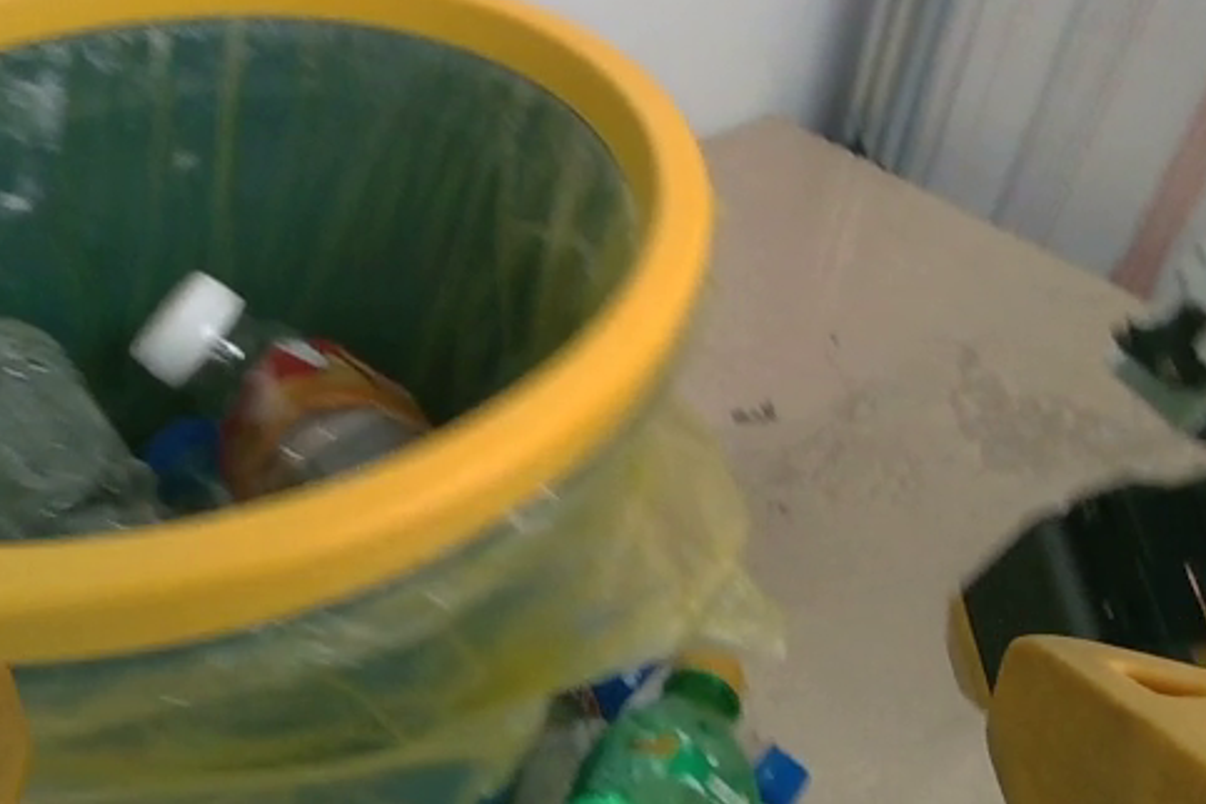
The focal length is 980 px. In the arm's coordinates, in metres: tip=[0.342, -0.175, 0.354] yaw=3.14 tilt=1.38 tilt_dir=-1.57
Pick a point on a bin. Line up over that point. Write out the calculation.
Bin: pixel (325, 535)
Going straight down, the gripper lands: below the image
Error right in the image ≈ -0.026 m
Error up in the image ≈ 0.047 m
Image right, in the arm's axes = (cos(yaw), sin(yaw)) = (cos(3.14), sin(3.14)) = (-1.000, 0.002)
Image up, in the arm's axes = (-sin(yaw), cos(yaw)) = (-0.002, -1.000)
Move = error right × image right + error up × image up = -0.026 × (-1.000, 0.002) + 0.047 × (-0.002, -1.000) = (0.026, -0.047) m
Goal = tip + move = (0.342, -0.175) + (0.026, -0.047) = (0.368, -0.222) m
Distance to move = √(0.026² + (-0.047)²) = 0.054 m
Already lined up (within 0.02 m)? 0.054 ≥ 0.02, so no
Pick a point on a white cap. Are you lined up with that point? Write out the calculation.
White cap: pixel (191, 330)
Going straight down, the gripper lands: below the image
Error right in the image ≈ -0.103 m
Error up in the image ≈ 0.209 m
Image right, in the arm's axes = (cos(yaw), sin(yaw)) = (cos(3.14), sin(3.14)) = (-1.000, 0.002)
Image up, in the arm's axes = (-sin(yaw), cos(yaw)) = (-0.002, -1.000)
Move = error right × image right + error up × image up = -0.103 × (-1.000, 0.002) + 0.209 × (-0.002, -1.000) = (0.103, -0.209) m
Goal = tip + move = (0.342, -0.175) + (0.103, -0.209) = (0.445, -0.384) m
Distance to move = √(0.103² + (-0.209)²) = 0.233 m
Lined up (within 0.02 m)? 0.233 ≥ 0.02, so no
